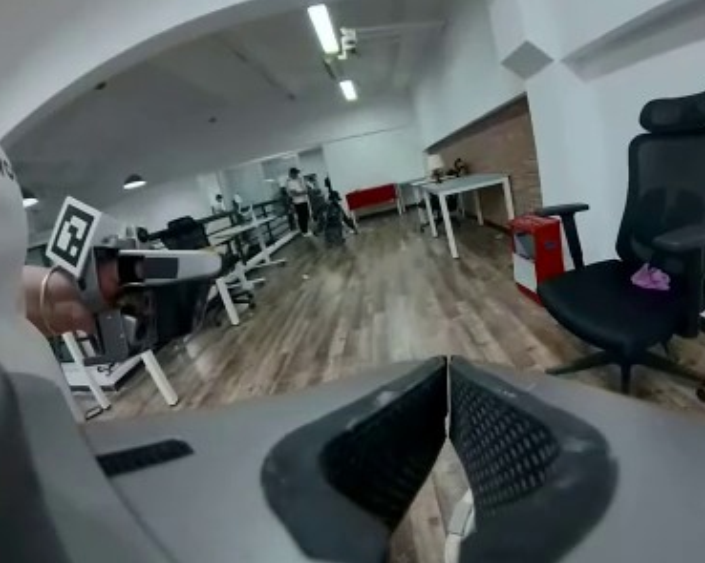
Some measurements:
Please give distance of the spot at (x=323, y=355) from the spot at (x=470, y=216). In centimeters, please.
338.0

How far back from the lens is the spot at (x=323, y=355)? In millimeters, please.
1942

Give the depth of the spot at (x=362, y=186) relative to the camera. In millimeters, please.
5973

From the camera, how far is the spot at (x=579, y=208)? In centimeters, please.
87.7

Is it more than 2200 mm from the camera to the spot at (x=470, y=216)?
Yes

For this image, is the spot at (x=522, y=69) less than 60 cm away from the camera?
No

